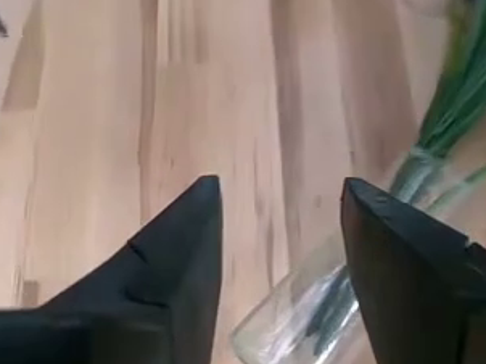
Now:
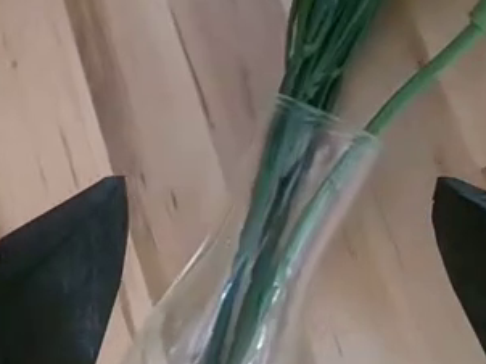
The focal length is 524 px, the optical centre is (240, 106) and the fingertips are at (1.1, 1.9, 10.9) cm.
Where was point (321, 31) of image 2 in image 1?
[446, 122]
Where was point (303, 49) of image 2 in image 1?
[434, 128]
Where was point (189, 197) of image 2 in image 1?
[329, 202]
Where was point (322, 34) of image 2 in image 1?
[446, 124]
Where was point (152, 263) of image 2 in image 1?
[294, 242]
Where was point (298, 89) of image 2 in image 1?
[427, 147]
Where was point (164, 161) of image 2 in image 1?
[317, 178]
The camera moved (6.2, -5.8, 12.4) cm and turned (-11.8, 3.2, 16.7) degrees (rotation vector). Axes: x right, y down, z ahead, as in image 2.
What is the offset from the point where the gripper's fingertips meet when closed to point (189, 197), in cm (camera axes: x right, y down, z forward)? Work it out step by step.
In image 1: (329, 202)
Lens distortion: small
Without the rotation = (329, 202) rotated by (11.8, -3.2, -16.7) degrees = (306, 69)
Shift in y = 69 - 197 = -128 px
Pixels from centre = 69 - 106 = -37 px
Depth = (focal length * move down - pixels from centre * move ahead) / shift = (524 * (-5.8) - (-37) * 12.4) / (-128) = (-3039.2 - (-458.8)) / (-128) = -2580.4 / (-128) = 20.2 cm
Right of the camera = (x - centre x) * depth / focal length = (189 - 240) * 20.2 / 524 = -2.0 cm
Down from the camera = (y - centre y) * depth / focal length = (197 - 106) * 20.2 / 524 = 3.5 cm
Offset = (right, down, depth) - fingertips = (-2.0, 3.5, 20.2) - (1.1, 1.9, 10.9) = (-3.1, 1.6, 9.3) cm
Is that point where the fingertips would close? no
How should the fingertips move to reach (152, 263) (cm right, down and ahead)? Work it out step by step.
In image 1: (294, 242)
Lens distortion: small
Without the rotation = (294, 242) rotated by (11.8, -3.2, -16.7) degrees = (284, 116)
Shift in y = 116 - 263 = -147 px
Pixels from centre = 116 - 106 = 10 px
Depth = (focal length * move down - pixels from centre * move ahead) / shift = (524 * (-5.8) - 10 * 12.4) / (-147) = (-3039.2 - 124) / (-147) = -3163.2 / (-147) = 21.5 cm
Right of the camera = (x - centre x) * depth / focal length = (152 - 240) * 21.5 / 524 = -3.6 cm
Down from the camera = (y - centre y) * depth / focal length = (263 - 106) * 21.5 / 524 = 6.4 cm
Offset = (right, down, depth) - fingertips = (-3.6, 6.4, 21.5) - (1.1, 1.9, 10.9) = (-4.7, 4.5, 10.6) cm
Is that point where the fingertips would close? no
